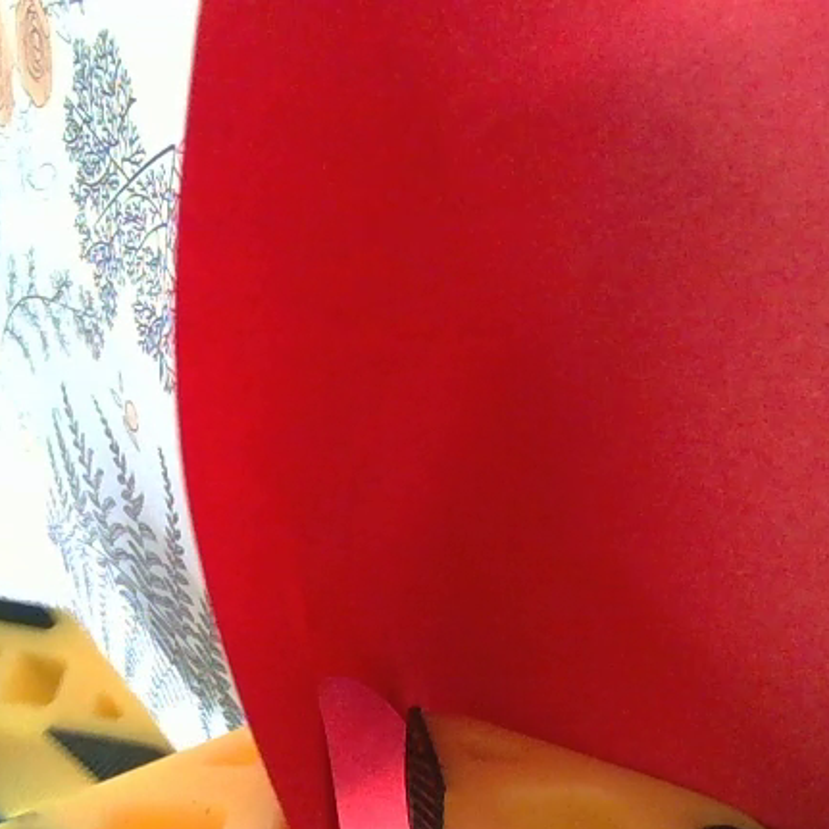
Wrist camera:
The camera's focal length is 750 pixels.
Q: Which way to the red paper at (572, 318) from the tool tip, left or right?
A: right
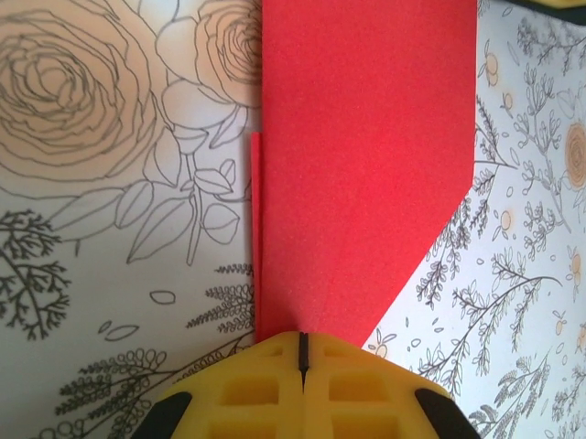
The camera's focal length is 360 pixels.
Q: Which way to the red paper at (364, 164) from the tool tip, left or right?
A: right
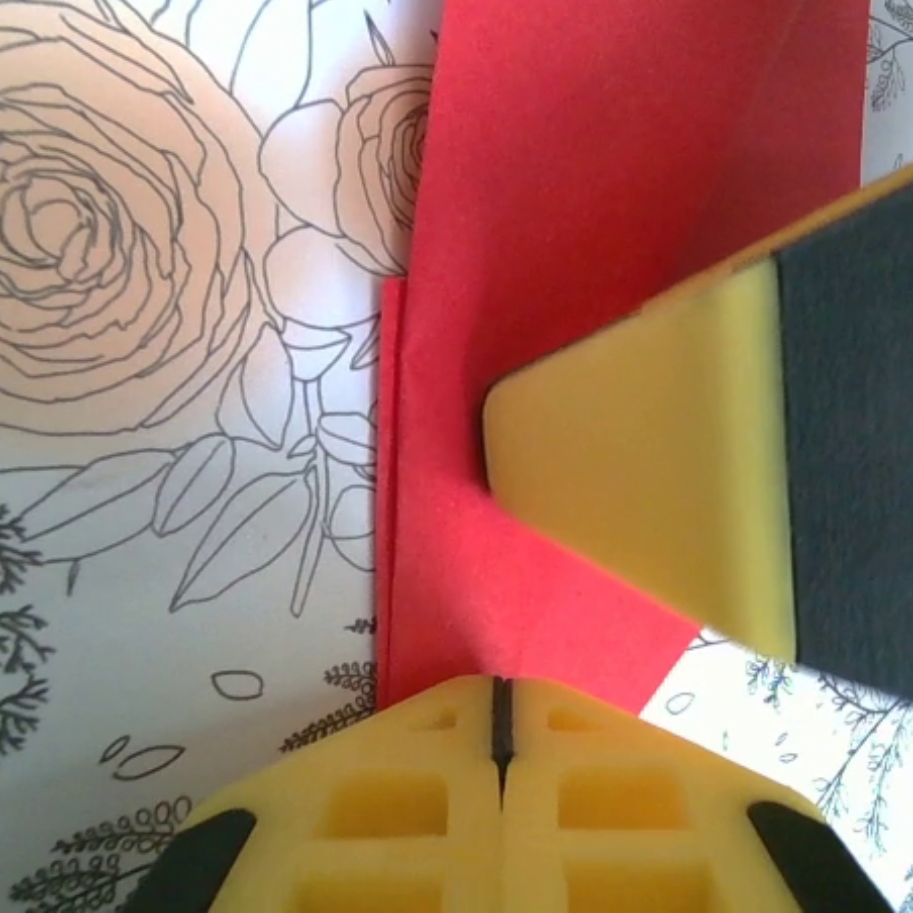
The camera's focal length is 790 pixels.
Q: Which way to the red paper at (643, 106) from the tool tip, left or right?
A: right
